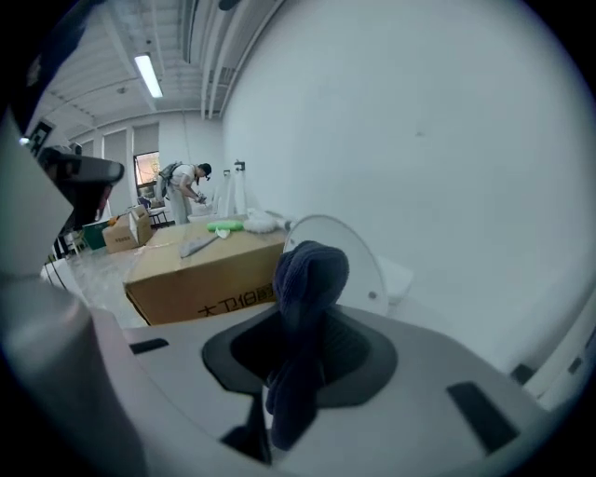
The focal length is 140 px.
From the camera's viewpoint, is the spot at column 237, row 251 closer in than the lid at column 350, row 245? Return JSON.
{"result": false}

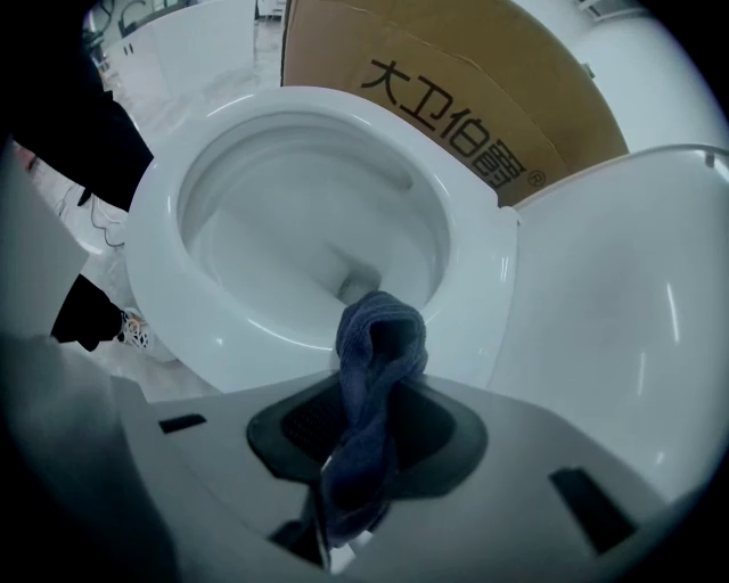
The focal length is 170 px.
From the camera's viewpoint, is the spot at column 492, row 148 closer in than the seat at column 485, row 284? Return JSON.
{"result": false}

